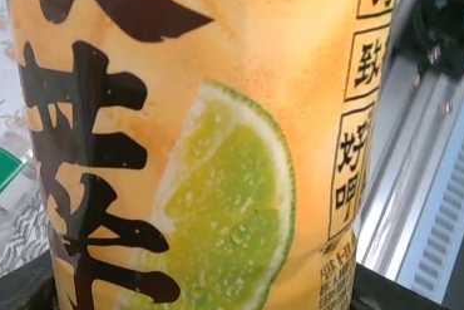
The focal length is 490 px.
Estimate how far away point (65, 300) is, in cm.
8.0
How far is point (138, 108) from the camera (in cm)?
5.7
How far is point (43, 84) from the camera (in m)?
0.06
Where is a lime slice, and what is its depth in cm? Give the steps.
Pixel: (223, 213)
Edges: (156, 201), (288, 250)
Span in the image = sqrt((288 - 156)^2 + (250 - 201)^2) = 141 px
Actual span ≈ 1.9 cm
Depth = focal length * actual span / span in the image = 490 * 1.9 / 141 = 6.6 cm
